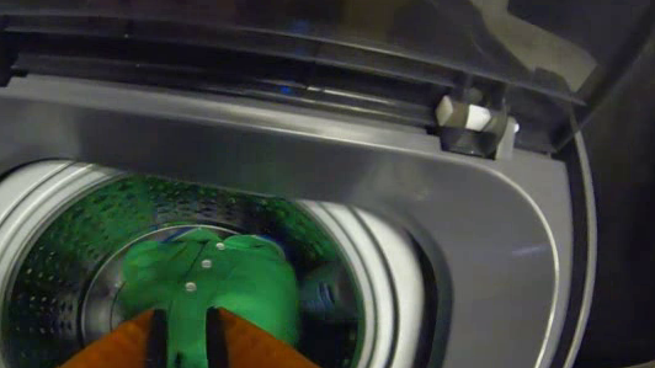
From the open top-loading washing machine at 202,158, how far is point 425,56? 101 millimetres.
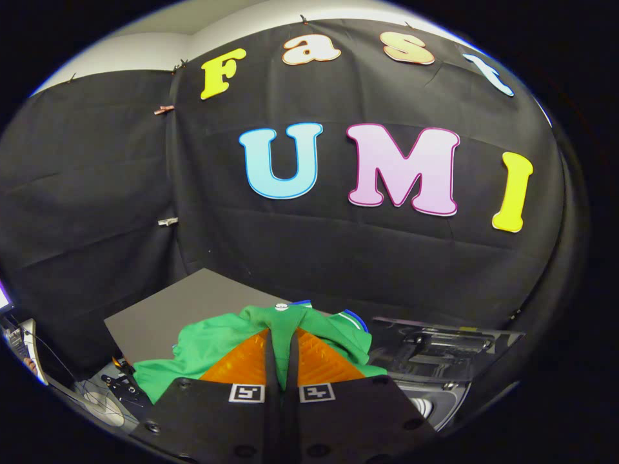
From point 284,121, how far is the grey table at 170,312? 768 millimetres.
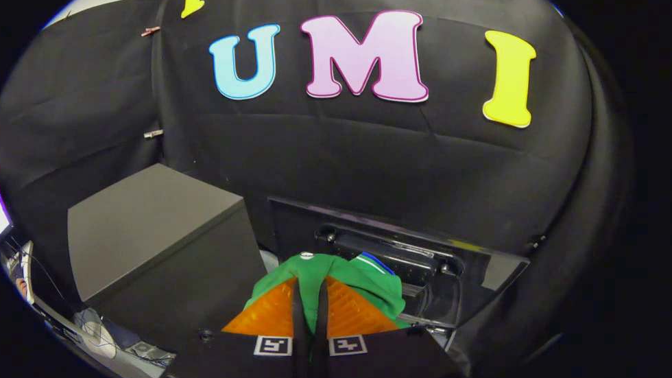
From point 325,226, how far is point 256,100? 639 millimetres.
